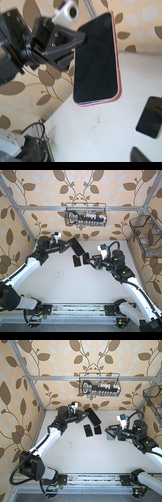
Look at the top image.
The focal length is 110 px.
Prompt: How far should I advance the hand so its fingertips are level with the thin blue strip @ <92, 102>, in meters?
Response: 0.070 meters.

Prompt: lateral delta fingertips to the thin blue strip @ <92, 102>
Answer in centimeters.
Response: 1.2 centimeters to the right.

